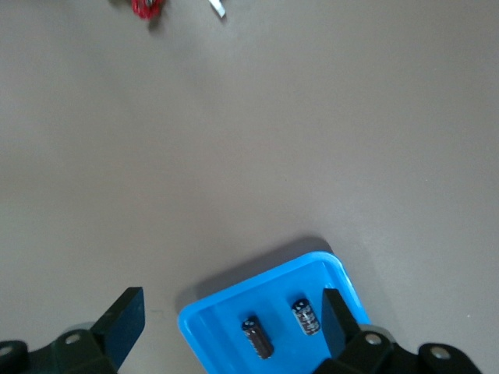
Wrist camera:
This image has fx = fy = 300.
**Question:** How should the TCP move, along its own three axes, to reach the capacitors?
**Answer:** It needs 1 inch to the right, 7 inches down and 11 inches forward.

